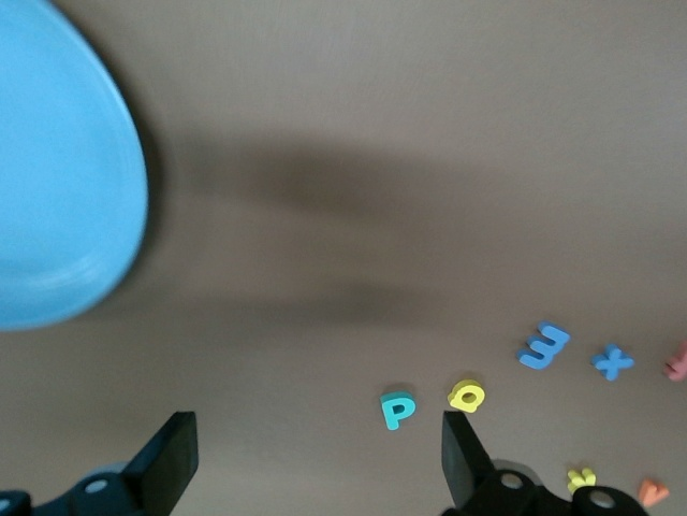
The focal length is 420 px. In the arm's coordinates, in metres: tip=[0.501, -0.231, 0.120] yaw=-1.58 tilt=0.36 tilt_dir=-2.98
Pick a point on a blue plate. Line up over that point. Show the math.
Blue plate: pixel (72, 167)
Where the gripper would land: (318, 275)
Error right in the picture ≈ -0.135 m
Error up in the picture ≈ 0.079 m
Picture right, in the arm's axes = (cos(yaw), sin(yaw)) = (cos(-1.58), sin(-1.58)) = (-0.009, -1.000)
Picture up, in the arm's axes = (-sin(yaw), cos(yaw)) = (1.000, -0.009)
Move = error right × picture right + error up × picture up = -0.135 × (-0.009, -1.000) + 0.079 × (1.000, -0.009) = (0.080, 0.134) m
New position = tip + move = (0.501, -0.231) + (0.080, 0.134) = (0.581, -0.097) m
Distance to move = √(0.080² + 0.134²) = 0.156 m
Already lined up (within 0.02 m)? 0.156 ≥ 0.02, so no
